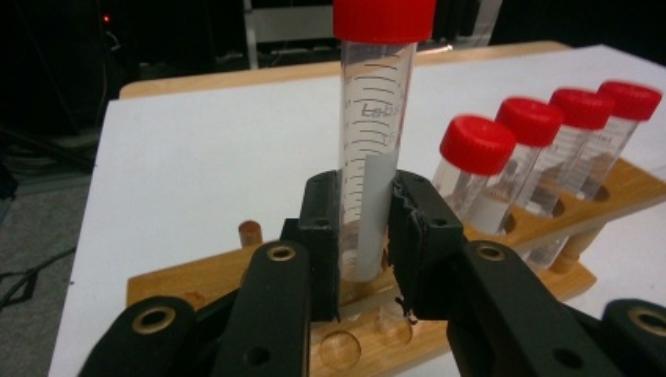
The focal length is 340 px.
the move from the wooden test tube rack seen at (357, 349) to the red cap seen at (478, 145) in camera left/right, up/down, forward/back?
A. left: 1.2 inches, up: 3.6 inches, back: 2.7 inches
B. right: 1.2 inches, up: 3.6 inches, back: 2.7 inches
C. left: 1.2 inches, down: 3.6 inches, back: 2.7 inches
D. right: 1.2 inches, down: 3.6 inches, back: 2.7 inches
B
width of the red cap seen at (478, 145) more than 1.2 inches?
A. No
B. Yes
A
